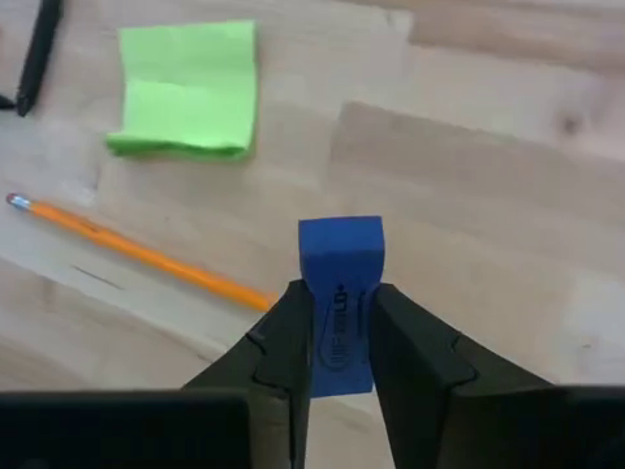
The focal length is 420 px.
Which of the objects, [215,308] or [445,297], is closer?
[445,297]

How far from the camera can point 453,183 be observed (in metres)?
0.181

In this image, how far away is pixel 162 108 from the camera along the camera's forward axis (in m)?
0.217

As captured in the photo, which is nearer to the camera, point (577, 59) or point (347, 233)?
point (347, 233)

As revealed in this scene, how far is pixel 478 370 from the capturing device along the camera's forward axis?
6.5cm

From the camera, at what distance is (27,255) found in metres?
0.244

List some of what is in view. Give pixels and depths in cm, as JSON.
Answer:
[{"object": "small blue block", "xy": [340, 298], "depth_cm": 10.1}]

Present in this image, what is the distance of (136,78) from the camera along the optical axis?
0.221 meters

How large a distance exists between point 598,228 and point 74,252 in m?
0.256

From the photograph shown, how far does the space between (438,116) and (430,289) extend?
7.5 cm

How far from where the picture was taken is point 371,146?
190 millimetres

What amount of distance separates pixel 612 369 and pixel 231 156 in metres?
0.187

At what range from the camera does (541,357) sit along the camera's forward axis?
0.572 ft

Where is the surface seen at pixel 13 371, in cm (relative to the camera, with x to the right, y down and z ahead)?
(-17.8, 8.2, 24.9)

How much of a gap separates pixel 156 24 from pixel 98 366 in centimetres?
18.7

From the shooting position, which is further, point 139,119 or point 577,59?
point 139,119

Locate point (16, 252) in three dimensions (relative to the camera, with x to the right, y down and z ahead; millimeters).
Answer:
(-175, 10, 246)

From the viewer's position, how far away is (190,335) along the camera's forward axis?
216mm
